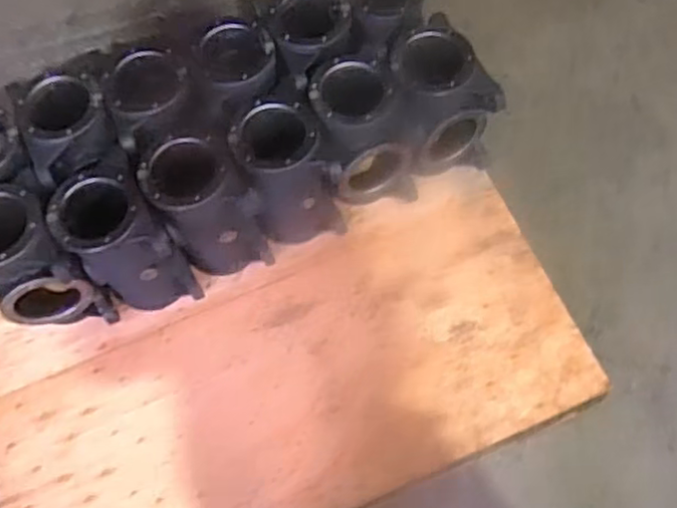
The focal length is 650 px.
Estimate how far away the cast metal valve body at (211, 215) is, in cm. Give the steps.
Edges: (169, 139), (241, 270)
True size ≈ 29.1 cm
Apparent size = √((241 - 169)² + (270 - 139)²) = 149 px
Depth = focal length · true size / apparent size = 650 · 29.1 / 149 = 126.9 cm
